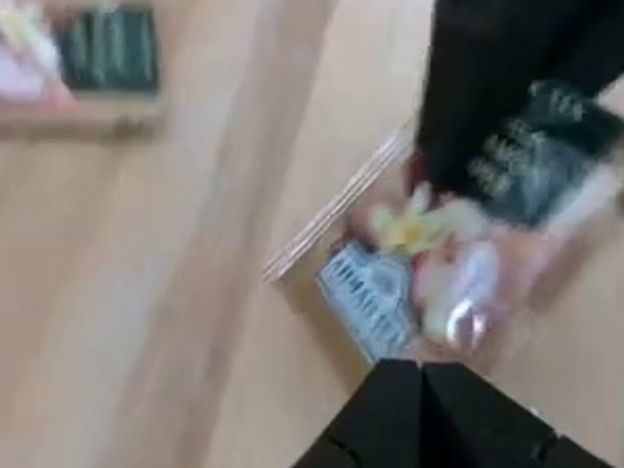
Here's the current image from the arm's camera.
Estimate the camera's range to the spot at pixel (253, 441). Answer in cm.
16.1 cm
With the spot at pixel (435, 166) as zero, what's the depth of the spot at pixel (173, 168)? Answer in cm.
6.5 cm
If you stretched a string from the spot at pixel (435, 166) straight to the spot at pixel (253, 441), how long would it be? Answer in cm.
7.8 cm
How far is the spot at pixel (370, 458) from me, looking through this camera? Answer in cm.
6.8 cm
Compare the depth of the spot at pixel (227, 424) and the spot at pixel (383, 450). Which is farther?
The spot at pixel (227, 424)
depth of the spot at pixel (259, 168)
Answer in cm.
20.9 cm
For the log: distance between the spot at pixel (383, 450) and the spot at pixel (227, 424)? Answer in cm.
9.9 cm
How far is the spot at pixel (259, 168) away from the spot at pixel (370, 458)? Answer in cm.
14.8 cm
